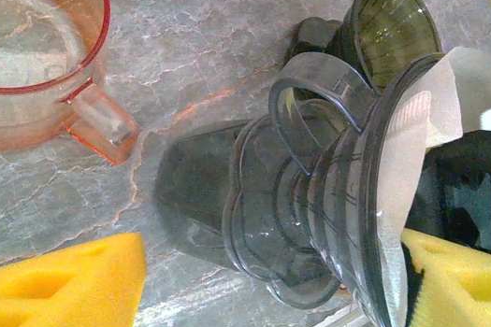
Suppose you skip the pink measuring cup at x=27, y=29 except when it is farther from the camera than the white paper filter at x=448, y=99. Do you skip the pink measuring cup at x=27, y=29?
no
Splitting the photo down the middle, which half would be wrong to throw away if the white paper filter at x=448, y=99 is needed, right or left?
right
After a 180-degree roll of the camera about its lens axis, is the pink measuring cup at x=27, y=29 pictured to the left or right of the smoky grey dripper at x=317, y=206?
right
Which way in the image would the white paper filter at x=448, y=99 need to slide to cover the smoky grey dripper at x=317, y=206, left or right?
left
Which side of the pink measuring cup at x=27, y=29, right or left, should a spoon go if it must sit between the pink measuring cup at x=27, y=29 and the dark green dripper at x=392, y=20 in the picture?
right
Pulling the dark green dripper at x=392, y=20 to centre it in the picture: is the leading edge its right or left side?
left
